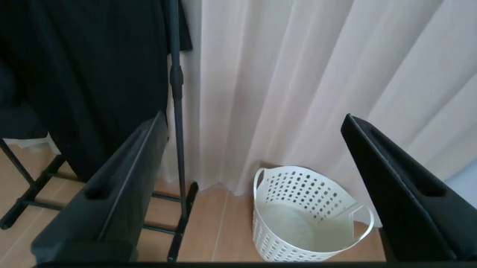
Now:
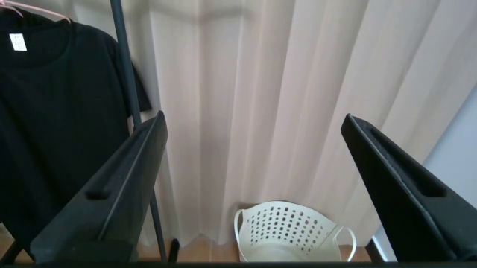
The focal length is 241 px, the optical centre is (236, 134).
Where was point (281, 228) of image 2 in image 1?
[298, 193]
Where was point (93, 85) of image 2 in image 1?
[135, 13]
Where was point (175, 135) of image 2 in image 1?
[210, 82]
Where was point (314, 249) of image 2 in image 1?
[327, 219]
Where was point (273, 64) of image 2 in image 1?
[333, 17]
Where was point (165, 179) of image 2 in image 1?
[195, 123]
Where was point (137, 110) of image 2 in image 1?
[177, 50]
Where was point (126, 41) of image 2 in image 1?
out of view
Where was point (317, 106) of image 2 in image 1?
[371, 74]
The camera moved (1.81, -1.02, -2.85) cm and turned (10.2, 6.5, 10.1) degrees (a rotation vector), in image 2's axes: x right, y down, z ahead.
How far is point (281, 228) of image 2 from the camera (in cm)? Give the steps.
In image 1: (298, 193)
Lens distortion: small
Without the rotation = (298, 193) rotated by (-10.2, -6.5, -10.1) degrees = (286, 229)
Parallax in x = 286 − 281 = 5 px, too small to triangulate
Depth by eye ≈ 113.0 cm
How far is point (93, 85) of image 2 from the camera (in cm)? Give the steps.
In image 1: (135, 13)
Lens distortion: small
Without the rotation = (135, 13) rotated by (-10.2, -6.5, -10.1) degrees = (93, 79)
Parallax in y = 79 − 85 = -6 px, too small to triangulate
Depth by eye ≈ 59.2 cm
